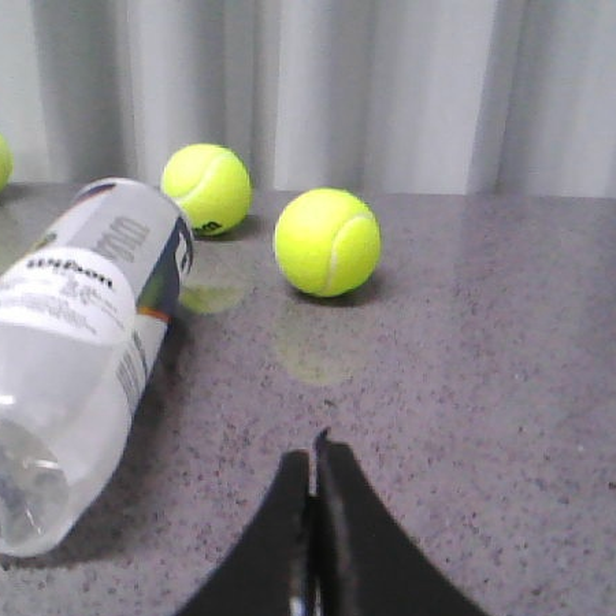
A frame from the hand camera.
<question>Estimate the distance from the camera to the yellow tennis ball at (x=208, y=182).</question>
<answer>Its depth is about 19in.</answer>
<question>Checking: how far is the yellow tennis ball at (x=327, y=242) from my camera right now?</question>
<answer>The camera is 15in from the yellow tennis ball at (x=327, y=242).</answer>
